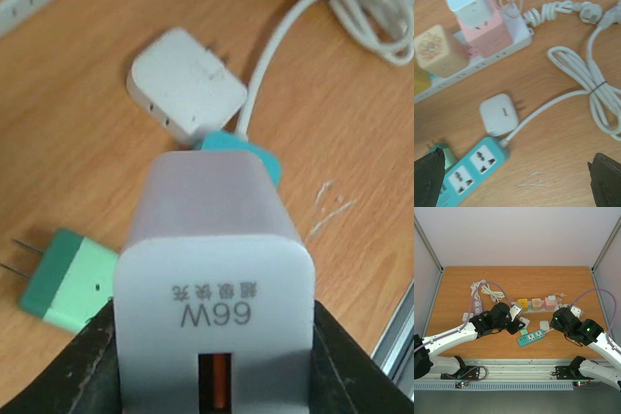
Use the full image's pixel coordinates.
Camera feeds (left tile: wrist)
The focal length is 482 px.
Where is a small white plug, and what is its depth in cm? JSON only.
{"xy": [184, 85], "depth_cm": 28.6}
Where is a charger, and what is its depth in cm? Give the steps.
Location: (215, 257)
Edge pixels: (114, 301), (314, 301)
Size in pixels = 314 - 114 = 200 px
True size ≈ 2.8 cm
Depth = focal length * true size / size in pixels = 482 * 2.8 / 200 = 6.7 cm
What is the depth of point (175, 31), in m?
0.298
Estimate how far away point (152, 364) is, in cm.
7.0
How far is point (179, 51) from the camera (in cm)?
29.4
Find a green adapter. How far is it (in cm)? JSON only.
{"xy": [64, 284], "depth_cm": 21.6}
